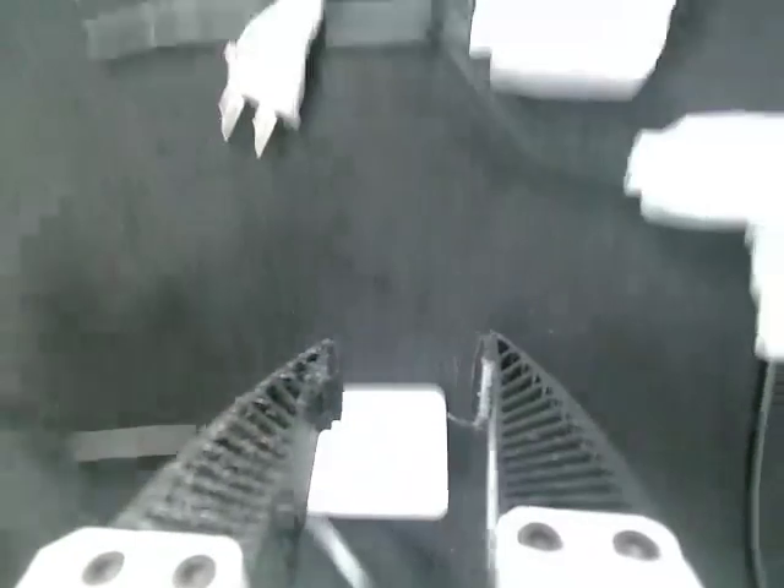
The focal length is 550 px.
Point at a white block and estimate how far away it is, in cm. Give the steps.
Pixel: (381, 466)
Edge pixels: (377, 384), (377, 518)
Apparent size = 518 - 384 = 134 px
Actual size ~ 4.1 cm
Distance from the camera = focal length * actual size / apparent size = 550 * 4.1 / 134 = 16.8 cm
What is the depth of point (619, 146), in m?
0.184
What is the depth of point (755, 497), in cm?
17.2
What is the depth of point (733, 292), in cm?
17.8
